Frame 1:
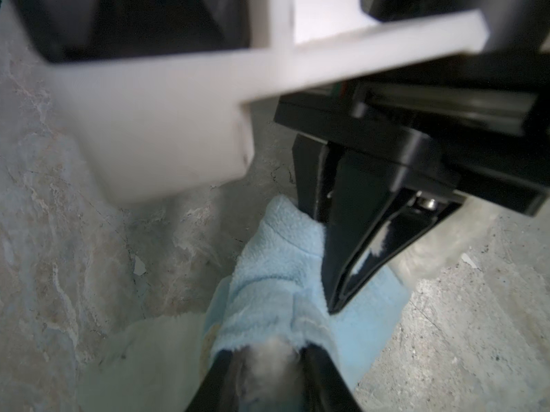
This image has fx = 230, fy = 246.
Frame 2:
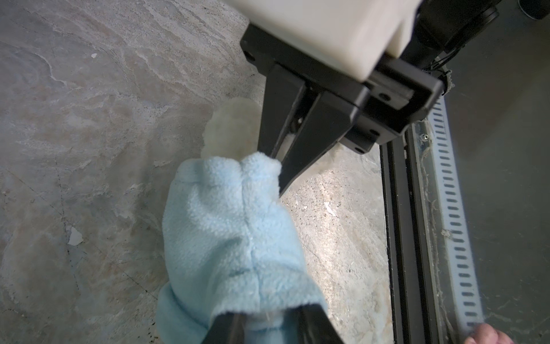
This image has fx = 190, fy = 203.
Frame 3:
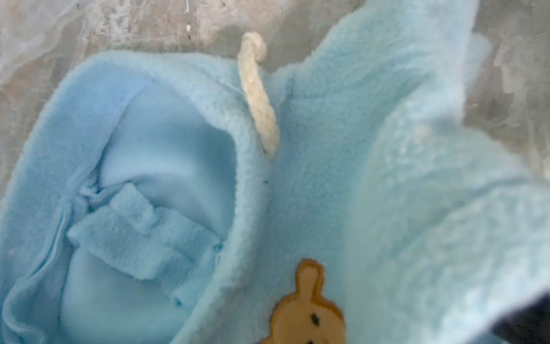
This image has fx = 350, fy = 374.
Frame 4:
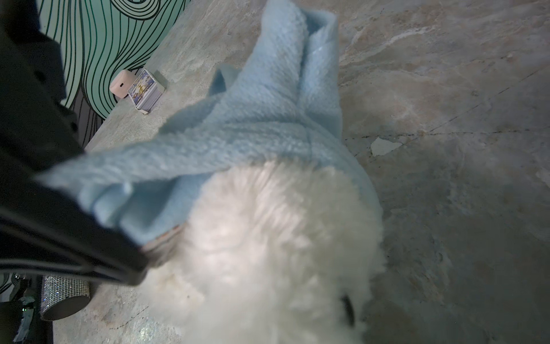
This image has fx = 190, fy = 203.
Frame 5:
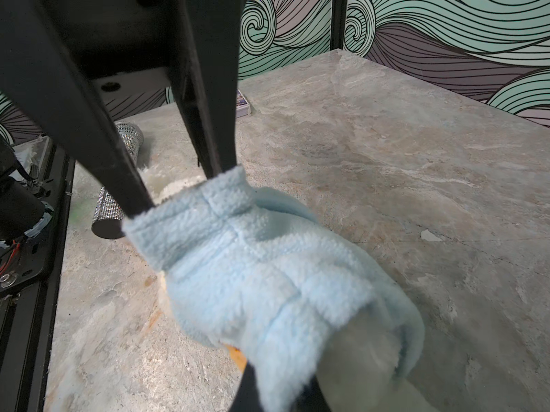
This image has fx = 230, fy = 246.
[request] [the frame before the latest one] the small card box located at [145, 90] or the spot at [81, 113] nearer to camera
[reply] The small card box located at [145, 90]
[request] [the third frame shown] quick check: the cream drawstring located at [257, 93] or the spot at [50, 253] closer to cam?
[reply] The cream drawstring located at [257, 93]
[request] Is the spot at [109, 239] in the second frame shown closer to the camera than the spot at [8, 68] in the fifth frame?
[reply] No
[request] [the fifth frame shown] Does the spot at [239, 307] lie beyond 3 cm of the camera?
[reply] Yes
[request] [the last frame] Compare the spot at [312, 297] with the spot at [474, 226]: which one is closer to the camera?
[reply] The spot at [312, 297]
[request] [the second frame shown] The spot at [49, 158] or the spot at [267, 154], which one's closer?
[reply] The spot at [267, 154]
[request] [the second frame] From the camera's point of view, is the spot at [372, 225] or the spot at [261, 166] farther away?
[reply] The spot at [372, 225]
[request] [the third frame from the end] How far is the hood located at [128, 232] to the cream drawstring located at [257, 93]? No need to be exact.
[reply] 7 cm
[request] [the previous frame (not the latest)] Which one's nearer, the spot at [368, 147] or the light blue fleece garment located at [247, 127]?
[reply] The light blue fleece garment located at [247, 127]
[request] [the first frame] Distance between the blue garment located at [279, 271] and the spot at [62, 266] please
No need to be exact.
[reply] 30 cm
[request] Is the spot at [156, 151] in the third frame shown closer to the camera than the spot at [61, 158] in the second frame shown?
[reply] Yes
